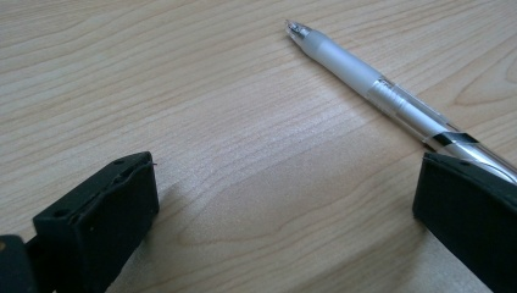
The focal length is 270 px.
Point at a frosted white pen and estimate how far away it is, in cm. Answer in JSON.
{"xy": [426, 123], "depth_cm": 10.4}
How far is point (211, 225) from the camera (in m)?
0.10
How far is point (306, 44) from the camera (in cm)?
12.6
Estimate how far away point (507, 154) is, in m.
0.11
